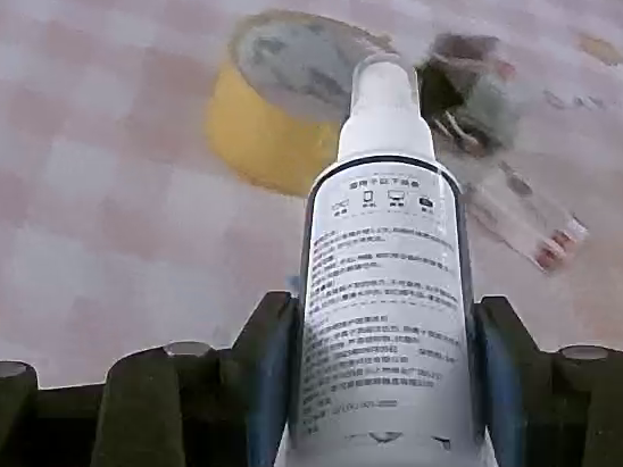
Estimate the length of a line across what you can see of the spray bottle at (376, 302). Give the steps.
True size ≈ 2.8 cm
Endpoints: (303, 309), (473, 294)
Size in pixels = √((473 - 303)² + (309 - 294)²) = 171 px
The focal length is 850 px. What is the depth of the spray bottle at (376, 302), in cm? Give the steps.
Distance = focal length × true size / size in pixels = 850 × 2.8 / 171 = 13.9 cm
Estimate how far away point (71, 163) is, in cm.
33.8
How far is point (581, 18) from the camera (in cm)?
61.7
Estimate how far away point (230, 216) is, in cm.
34.8
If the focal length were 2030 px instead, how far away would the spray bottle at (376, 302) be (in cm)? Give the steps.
Distance = focal length × true size / size in pixels = 2030 × 2.8 / 171 = 33.2 cm
